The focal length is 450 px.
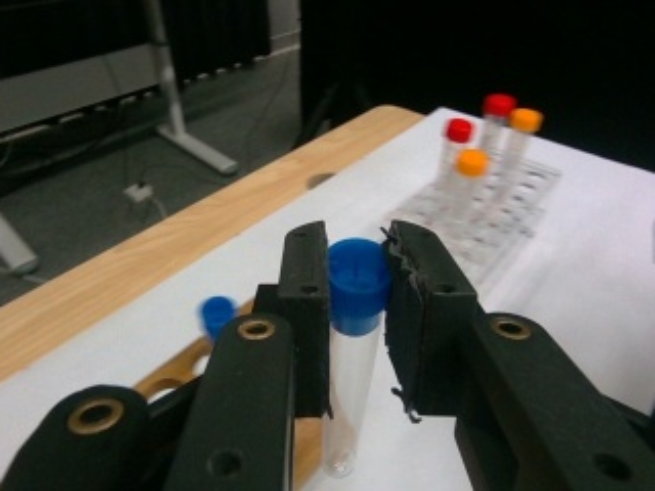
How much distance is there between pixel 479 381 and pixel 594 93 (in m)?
1.083

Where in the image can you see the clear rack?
[496,219]

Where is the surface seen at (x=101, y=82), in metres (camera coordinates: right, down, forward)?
(-0.800, -0.576, 1.543)

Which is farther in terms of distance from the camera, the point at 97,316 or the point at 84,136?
the point at 84,136

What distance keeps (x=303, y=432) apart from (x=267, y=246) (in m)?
0.192

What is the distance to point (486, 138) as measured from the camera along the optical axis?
39.1cm

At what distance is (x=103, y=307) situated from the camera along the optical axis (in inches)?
14.85

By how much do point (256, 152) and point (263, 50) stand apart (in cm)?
110.1

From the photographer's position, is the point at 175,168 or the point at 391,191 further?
the point at 175,168

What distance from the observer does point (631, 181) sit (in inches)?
20.42

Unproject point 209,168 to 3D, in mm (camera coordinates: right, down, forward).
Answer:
(-453, -295, 1696)

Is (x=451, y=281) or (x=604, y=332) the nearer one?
(x=451, y=281)

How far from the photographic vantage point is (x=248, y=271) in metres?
0.390

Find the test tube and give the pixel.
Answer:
(353, 377)

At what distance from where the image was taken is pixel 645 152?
35.97 inches

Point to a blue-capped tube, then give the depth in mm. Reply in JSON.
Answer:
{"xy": [353, 346], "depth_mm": 108}

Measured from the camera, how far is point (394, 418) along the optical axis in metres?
0.289

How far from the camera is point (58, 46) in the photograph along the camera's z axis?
1.662m

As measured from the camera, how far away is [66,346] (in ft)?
1.056

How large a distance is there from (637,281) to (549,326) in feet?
0.359
